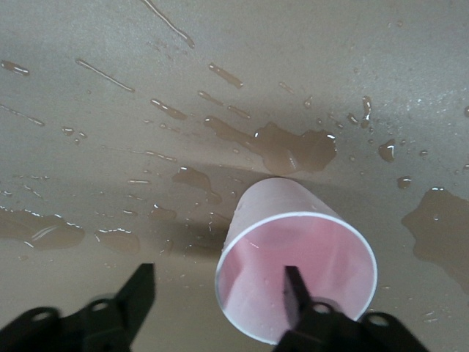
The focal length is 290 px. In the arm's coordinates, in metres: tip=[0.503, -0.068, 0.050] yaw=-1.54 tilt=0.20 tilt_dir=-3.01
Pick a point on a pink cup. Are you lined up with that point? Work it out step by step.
Pink cup: at (282, 226)
Spot straight below the gripper: (221, 236)
Error right in the image: about 0.046 m
Error up in the image: about 0.009 m
Image right, in the arm's axes = (cos(yaw), sin(yaw)) = (cos(-1.54), sin(-1.54)) = (0.031, -1.000)
Image up, in the arm's axes = (-sin(yaw), cos(yaw)) = (1.000, 0.031)
Move = error right * image right + error up * image up = 0.046 * (0.031, -1.000) + 0.009 * (1.000, 0.031) = (0.010, -0.046) m
New position = tip + move = (0.503, -0.068) + (0.010, -0.046) = (0.513, -0.114) m
Distance to move = sqrt(0.010^2 + (-0.046)^2) = 0.047 m
Lined up (within 0.02 m)? 0.047 >= 0.02, so no
